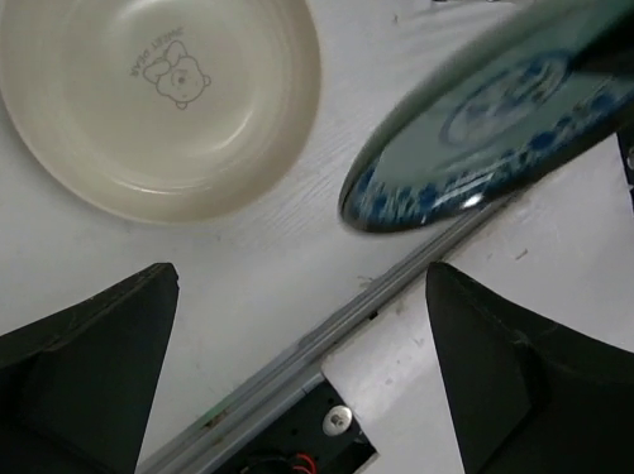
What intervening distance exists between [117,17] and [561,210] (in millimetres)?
455

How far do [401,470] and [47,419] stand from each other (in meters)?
0.492

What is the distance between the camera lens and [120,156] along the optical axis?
0.315 m

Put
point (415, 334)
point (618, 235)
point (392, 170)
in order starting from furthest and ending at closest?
point (618, 235), point (415, 334), point (392, 170)

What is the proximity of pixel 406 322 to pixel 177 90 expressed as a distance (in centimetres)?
28.4

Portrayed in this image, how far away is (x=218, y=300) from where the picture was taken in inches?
14.81

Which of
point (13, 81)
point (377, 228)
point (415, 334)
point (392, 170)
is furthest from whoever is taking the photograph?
point (415, 334)

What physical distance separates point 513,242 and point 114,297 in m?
0.459

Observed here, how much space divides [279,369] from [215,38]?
0.262 m

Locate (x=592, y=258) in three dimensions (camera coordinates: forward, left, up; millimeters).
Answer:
(565, -316, -25)

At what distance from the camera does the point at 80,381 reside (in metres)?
0.091

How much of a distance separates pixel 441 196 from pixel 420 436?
382mm

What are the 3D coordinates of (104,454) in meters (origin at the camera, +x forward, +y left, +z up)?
(0.101, 0.043, -0.044)

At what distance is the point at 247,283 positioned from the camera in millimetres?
384

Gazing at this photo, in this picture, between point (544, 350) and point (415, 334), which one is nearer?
point (544, 350)

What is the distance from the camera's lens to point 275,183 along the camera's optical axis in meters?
0.346

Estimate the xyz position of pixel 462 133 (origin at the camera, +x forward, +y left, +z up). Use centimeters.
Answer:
(16.6, -4.9, 3.5)

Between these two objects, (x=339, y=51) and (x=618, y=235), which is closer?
(x=339, y=51)

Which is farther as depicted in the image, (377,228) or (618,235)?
(618,235)

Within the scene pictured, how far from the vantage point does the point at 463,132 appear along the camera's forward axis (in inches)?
6.50

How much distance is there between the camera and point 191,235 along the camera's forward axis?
35.5 centimetres

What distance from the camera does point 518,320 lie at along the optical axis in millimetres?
95

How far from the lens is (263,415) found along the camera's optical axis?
420mm
